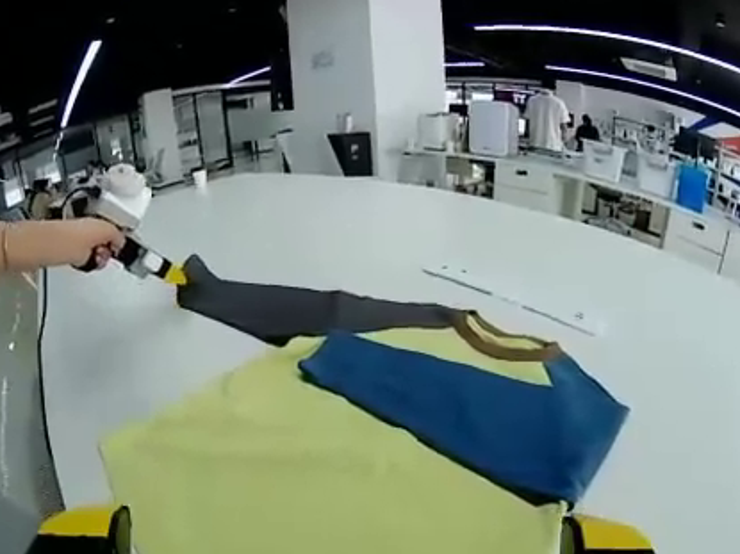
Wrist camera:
The range from the camera to the shirt at pixel x=341, y=508 is 8.8 inches.
When pixel x=223, y=246 and pixel x=332, y=89 are compared by camera distance, the farther is pixel x=332, y=89.
Straight-line distance, the shirt at pixel x=341, y=508 to pixel x=332, y=89: 126.1 inches.
The z-distance from the camera to pixel x=373, y=382 is 13.7 inches.
Pixel x=98, y=314 sits 20.1 inches from the camera.
The camera depth at pixel x=560, y=346 is 15.5 inches.
In this image, pixel x=571, y=211 is behind pixel x=601, y=367 by roughly 87.1 inches.
